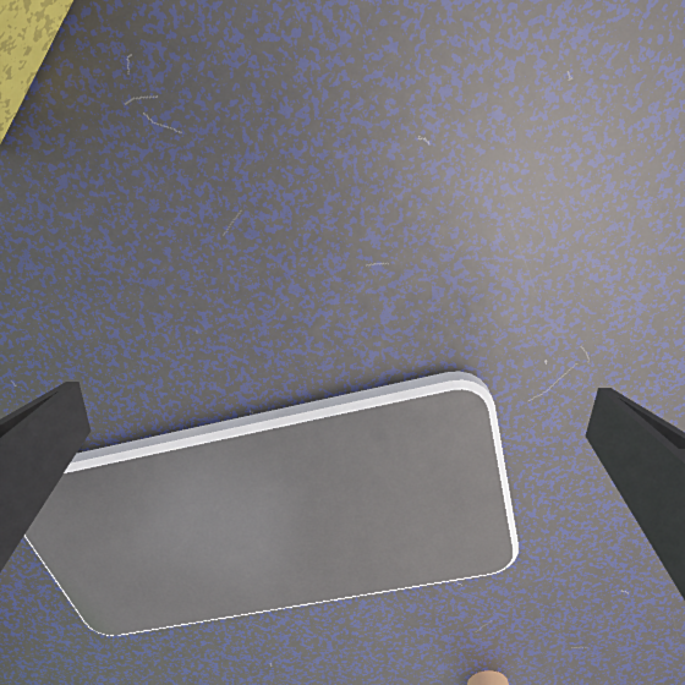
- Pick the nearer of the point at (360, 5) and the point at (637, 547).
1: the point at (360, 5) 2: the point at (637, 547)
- 1
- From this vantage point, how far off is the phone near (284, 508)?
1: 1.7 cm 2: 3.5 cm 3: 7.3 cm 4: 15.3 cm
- 4
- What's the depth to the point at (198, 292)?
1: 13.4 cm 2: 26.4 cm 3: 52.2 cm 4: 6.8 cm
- 1
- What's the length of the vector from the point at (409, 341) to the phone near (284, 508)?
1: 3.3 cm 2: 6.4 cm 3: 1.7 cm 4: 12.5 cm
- 2
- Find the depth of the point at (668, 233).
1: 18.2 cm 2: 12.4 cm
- 2
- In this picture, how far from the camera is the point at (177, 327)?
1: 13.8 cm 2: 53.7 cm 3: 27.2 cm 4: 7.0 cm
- 1
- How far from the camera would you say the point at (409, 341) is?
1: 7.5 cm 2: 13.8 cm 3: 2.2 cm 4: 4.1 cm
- 2
